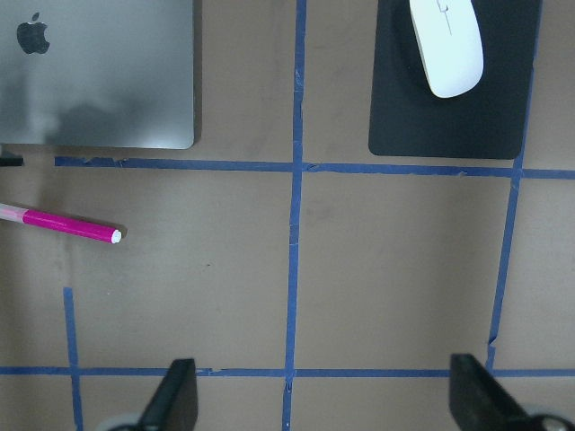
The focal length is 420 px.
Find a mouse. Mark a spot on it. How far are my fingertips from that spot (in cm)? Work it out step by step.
Where the fingertips would meet: at (320, 365), depth ≈ 16.0 cm
Mouse: at (446, 26), depth ≈ 39.5 cm
Forward = object depth - fingertip depth = 39.5 - 16.0 = 23.5 cm
Right of the fingertips ≈ 13.6 cm
Down from the fingertips ≈ -23.7 cm
Distance = √(forward² + right² + down²) = √(23.5² + 13.6² + (-23.7)²) = 36.0 cm
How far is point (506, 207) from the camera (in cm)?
45.8
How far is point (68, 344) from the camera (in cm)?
46.9
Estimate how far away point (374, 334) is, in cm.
48.2
